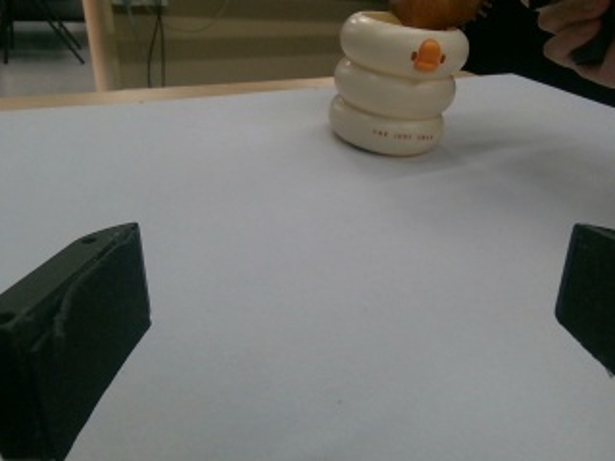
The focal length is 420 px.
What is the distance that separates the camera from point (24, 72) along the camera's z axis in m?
2.542

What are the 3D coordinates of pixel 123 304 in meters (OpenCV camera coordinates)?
(-0.036, 0.015, 0.082)

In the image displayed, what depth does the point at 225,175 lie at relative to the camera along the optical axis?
298 mm

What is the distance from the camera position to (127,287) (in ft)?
0.273

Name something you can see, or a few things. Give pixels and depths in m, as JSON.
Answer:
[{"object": "cup", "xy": [394, 87], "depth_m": 0.320}]

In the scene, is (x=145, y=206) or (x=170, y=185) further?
(x=170, y=185)

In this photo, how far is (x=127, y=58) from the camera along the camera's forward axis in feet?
4.627

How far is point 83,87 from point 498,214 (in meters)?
2.695

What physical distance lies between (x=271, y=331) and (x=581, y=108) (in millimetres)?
571

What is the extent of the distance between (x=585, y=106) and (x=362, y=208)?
473mm

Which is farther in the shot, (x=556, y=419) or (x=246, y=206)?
(x=246, y=206)

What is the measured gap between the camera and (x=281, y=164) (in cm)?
32.4

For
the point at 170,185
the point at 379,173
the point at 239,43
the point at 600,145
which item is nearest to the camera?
the point at 170,185

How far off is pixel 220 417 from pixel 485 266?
0.173m

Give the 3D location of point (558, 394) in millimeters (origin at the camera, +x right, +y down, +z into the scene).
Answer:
(107, 70, 176)

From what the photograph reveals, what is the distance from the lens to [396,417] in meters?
0.158

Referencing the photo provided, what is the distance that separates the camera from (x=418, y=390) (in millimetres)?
170

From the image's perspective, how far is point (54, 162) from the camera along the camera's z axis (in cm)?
28.7
